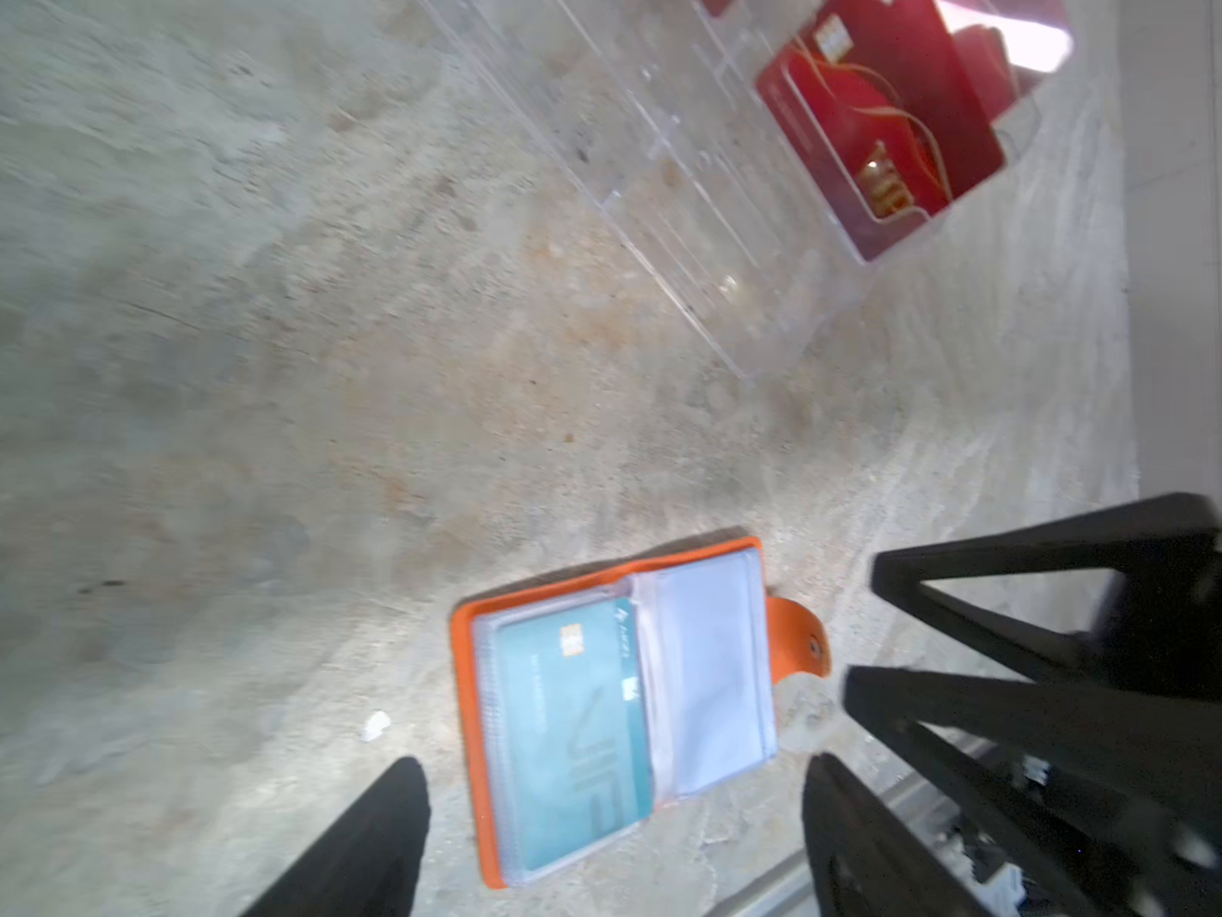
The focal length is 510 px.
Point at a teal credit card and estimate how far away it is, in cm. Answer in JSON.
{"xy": [580, 730], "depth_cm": 19.4}
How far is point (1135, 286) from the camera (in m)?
0.521
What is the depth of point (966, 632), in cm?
16.5
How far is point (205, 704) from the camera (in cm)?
15.1
